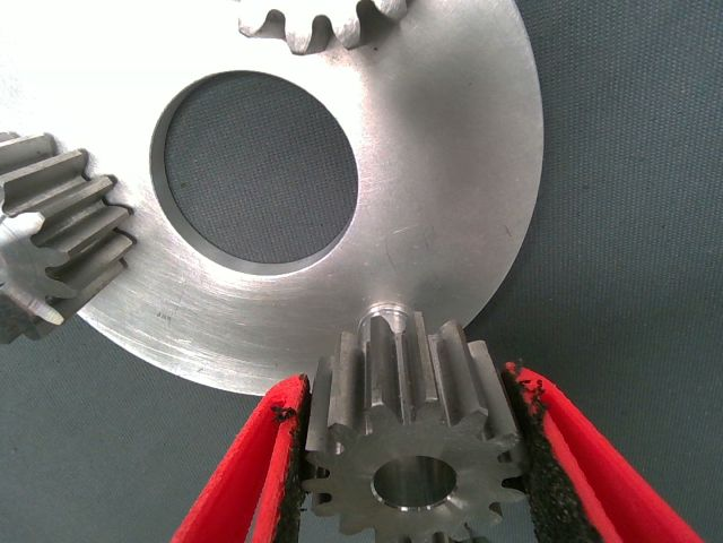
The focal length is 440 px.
- I want the one farther from the camera, point (284,86) or point (472,483).
- point (284,86)
- Do you see a smaller gear anywhere? (Y/N)
- Y
- What's the distance to point (512,463) from the camera position?
- 3.1 in
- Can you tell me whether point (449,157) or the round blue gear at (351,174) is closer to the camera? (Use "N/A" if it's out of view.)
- N/A
